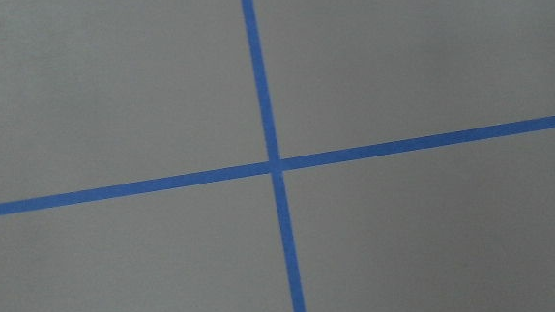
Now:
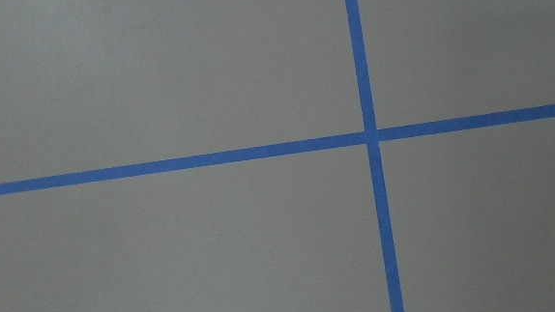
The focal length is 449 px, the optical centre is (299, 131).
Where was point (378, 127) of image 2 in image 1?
[281, 157]
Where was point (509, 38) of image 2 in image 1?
[402, 71]
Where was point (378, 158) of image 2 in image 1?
[282, 187]
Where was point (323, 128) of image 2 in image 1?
[228, 159]
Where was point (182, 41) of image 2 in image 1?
[84, 71]
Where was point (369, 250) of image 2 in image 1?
[274, 277]
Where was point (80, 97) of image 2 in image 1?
out of view
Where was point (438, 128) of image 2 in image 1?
[338, 157]
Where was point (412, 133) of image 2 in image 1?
[314, 162]
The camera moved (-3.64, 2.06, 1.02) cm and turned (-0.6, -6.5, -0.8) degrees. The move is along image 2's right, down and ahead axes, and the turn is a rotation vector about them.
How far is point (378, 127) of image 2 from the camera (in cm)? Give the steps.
Match in image 1: (281, 157)
Lens distortion: small
Without the rotation = (281, 157) rotated by (0.6, 6.5, 0.8) degrees = (332, 152)
Disparity in x = 332 - 378 = -46 px
Pixels from centre = 332 - 299 = 33 px
Depth = (focal length * move right - pixels from centre * move ahead) / disparity = (449 * (-3.64) - 33 * 1.02) / (-46) = (-1634.36 - 33.66) / (-46) = -1668.02 / (-46) = 36.3 cm
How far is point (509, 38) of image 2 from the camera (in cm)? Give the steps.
Match in image 1: (402, 71)
Lens distortion: small
Without the rotation = (402, 71) rotated by (0.6, 6.5, 0.8) degrees = (458, 66)
Disparity in x = 458 - 509 = -51 px
Pixels from centre = 458 - 299 = 159 px
Depth = (focal length * move right - pixels from centre * move ahead) / disparity = (449 * (-3.64) - 159 * 1.02) / (-51) = (-1634.36 - 162.18) / (-51) = -1796.54 / (-51) = 35.2 cm
